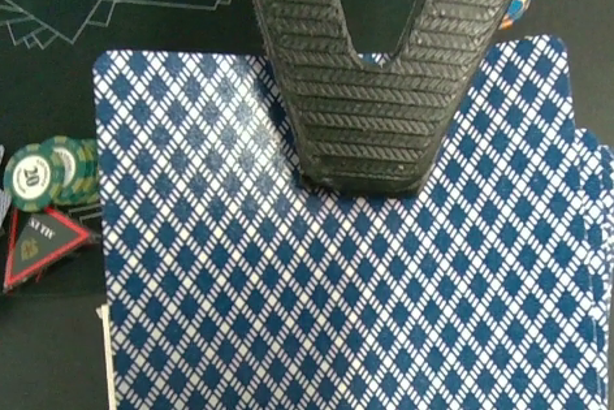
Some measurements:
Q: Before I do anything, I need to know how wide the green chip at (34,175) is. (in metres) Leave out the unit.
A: 0.036
